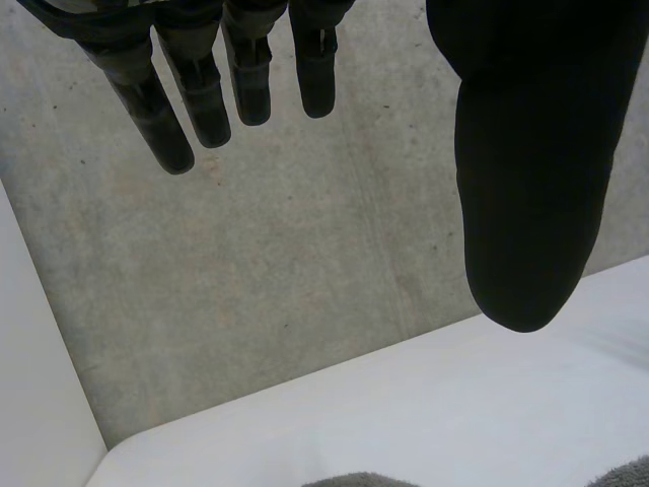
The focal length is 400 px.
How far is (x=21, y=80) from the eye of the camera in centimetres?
62.2

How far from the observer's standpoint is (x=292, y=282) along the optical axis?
71.3 centimetres

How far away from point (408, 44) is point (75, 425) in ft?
2.751

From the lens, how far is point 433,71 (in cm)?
71.8

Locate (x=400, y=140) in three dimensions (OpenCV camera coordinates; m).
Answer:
(0.135, -0.193, 0.720)

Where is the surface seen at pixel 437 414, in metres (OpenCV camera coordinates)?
(0.143, 0.214, 0.505)

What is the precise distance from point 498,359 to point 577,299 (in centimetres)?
24.0

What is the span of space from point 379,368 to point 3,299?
22.43 inches

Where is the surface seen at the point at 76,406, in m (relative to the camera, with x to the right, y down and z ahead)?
(-0.398, 0.255, 0.631)

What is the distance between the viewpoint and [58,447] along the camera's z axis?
0.557 m

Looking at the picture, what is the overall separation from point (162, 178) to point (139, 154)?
0.052 m

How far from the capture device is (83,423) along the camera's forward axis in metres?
0.633

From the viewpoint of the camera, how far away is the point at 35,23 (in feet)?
2.041

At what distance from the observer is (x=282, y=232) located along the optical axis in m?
0.703

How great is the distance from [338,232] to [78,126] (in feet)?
1.517

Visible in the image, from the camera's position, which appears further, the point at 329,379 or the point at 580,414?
the point at 329,379

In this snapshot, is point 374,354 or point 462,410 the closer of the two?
point 462,410

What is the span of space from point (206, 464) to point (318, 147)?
1.711ft

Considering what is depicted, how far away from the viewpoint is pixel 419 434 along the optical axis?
479 millimetres

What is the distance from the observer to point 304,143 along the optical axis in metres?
0.694
